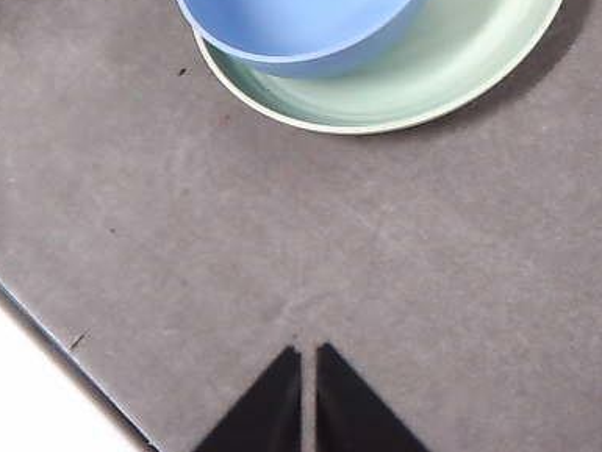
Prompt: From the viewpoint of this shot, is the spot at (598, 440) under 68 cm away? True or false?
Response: true

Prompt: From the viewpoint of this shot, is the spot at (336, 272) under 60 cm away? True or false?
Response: true

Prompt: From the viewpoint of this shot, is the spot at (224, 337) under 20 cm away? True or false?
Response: false

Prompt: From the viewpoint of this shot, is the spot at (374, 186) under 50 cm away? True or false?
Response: true

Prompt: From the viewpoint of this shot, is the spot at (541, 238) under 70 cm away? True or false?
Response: true

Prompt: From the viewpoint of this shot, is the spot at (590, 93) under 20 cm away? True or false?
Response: false

